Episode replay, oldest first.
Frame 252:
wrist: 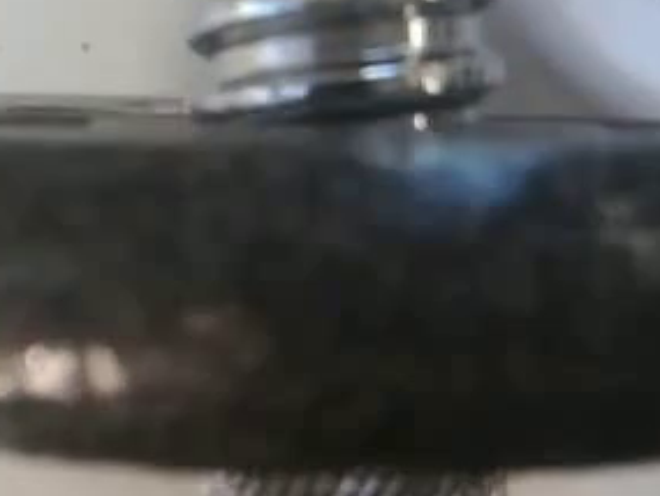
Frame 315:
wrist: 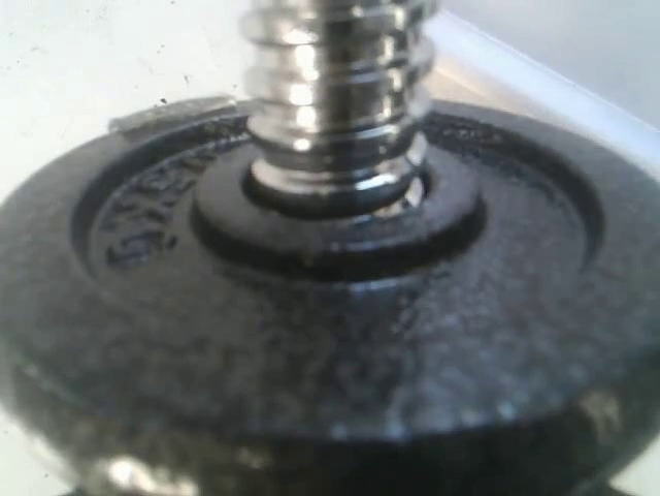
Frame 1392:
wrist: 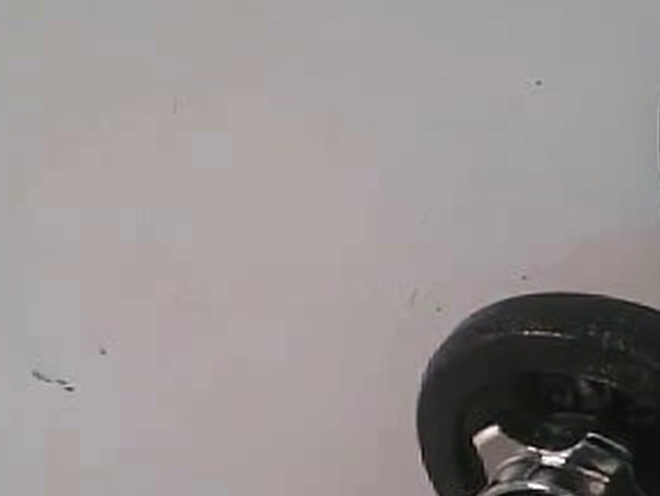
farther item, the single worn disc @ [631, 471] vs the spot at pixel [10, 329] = spot at pixel [10, 329]
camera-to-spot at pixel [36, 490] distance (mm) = 287
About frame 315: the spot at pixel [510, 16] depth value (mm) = 171
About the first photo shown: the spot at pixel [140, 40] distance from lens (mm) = 139
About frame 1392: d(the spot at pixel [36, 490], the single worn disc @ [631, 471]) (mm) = 150
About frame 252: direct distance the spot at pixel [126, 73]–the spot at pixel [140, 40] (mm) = 4
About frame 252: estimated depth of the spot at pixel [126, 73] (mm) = 139
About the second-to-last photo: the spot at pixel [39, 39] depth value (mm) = 160
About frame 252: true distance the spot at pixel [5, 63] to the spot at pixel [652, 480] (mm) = 98
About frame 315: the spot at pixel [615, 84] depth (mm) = 176
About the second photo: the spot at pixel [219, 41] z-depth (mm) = 164
